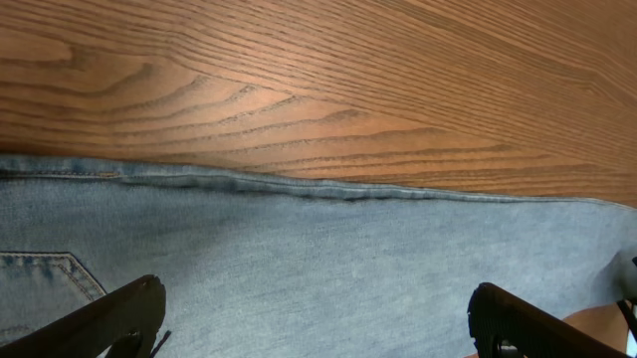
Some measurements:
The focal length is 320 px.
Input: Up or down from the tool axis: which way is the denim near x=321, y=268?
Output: Down.
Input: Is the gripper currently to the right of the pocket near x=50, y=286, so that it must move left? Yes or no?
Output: Yes.
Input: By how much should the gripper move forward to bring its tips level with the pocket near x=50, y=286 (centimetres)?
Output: 7.4 cm.
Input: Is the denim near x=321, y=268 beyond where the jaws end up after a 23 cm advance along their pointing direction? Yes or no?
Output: No.
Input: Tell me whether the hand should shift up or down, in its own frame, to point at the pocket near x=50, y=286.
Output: Down.
